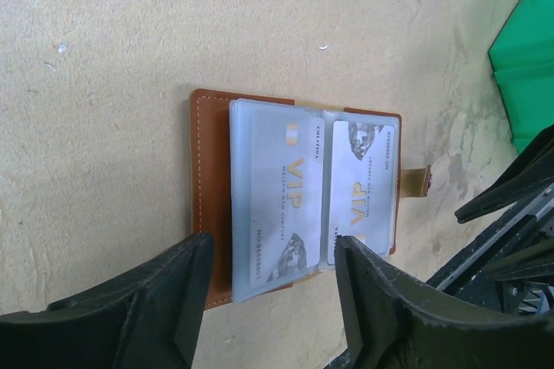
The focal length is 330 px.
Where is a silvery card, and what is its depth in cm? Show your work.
Position in the image: (287, 134)
Opposite edges: (283, 276), (288, 113)
Size in pixels = sqrt((288 - 283)^2 + (276 - 113)^2) = 163 px
Actual size: about 8.4 cm
Depth = focal length * actual size / size in pixels = 330 * 8.4 / 163 = 17.0 cm
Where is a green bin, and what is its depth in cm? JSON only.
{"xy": [550, 53], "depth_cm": 28.1}
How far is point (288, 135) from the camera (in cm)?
16.8
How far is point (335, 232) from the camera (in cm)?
20.0
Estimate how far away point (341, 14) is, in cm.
20.4
